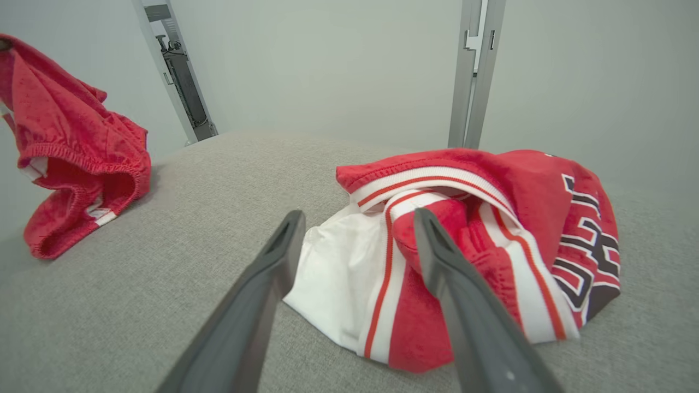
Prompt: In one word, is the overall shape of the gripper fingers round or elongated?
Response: Elongated

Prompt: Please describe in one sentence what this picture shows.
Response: Two dark gripper fingers extend over a grey surface on which a crumpled red and white garment lies, with another red garment at the left and pale panels in the background.

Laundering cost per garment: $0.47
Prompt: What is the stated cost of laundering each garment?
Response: $0.47 per garment

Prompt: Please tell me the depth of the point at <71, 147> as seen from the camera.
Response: 11.3 inches

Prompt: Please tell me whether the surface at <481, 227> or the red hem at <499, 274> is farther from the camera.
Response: the surface at <481, 227>

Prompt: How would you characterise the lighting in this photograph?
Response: Bright and even

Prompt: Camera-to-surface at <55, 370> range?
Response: 7.1 inches

